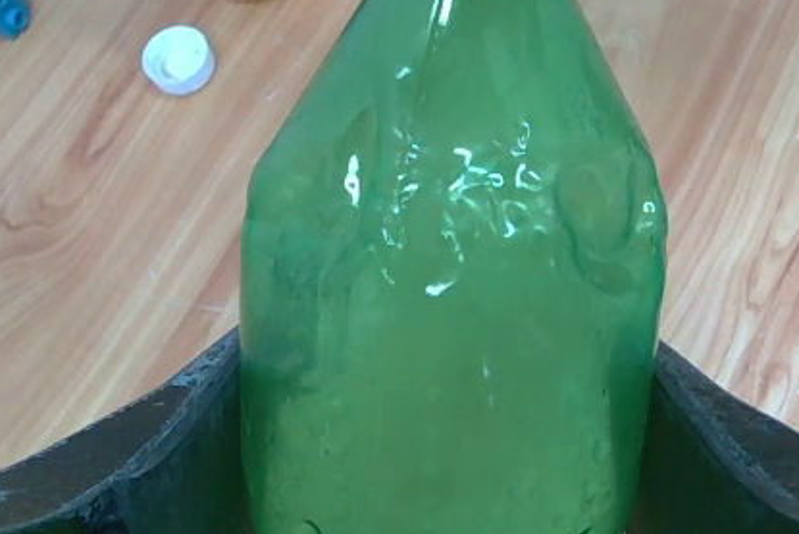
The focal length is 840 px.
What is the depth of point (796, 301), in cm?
31.4
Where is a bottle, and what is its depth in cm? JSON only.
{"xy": [455, 226], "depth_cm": 9.7}
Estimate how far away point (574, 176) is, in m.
0.102
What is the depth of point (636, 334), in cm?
11.0
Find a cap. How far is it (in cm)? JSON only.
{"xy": [178, 60], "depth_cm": 37.3}
